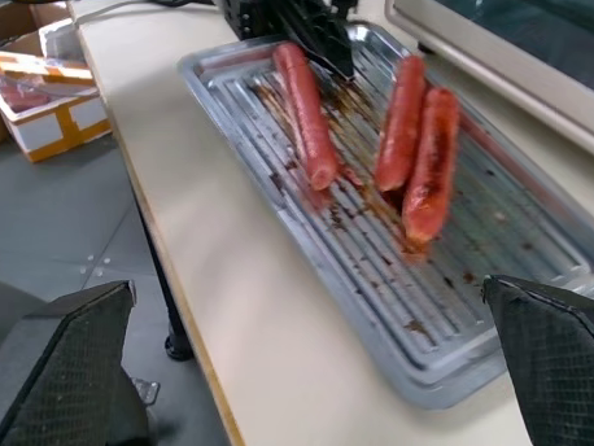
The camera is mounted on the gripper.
Query: Depth of the spot at column 357, row 249 from the viewer (cm)?
Result: 23.4
Query: how far away is the spot at column 55, row 355 from the camera in this shot
[cm]
Result: 6.8
Query: Give the depth of the spot at column 378, row 285 relative to the camera. [cm]
Result: 22.0
Query: Going by depth from the camera, is the spot at column 529, row 306 the nearer one relative to the spot at column 315, row 357? Return a boolean.
Result: True
Query: distance the spot at column 357, row 249 and the spot at column 378, row 285
[cm]
Result: 2.2
Query: The spot at column 350, row 135 — depth (cm)?
Result: 29.2
Query: What's the depth to the spot at column 358, row 106 (cm)?
Result: 31.1
